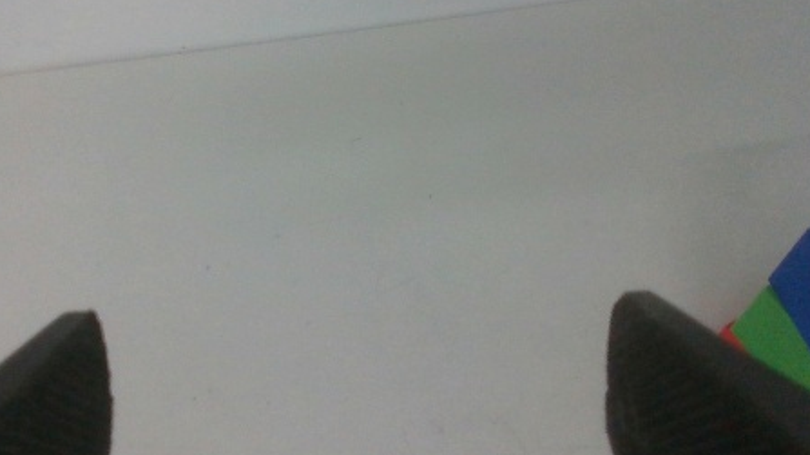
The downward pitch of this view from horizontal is 57 deg.
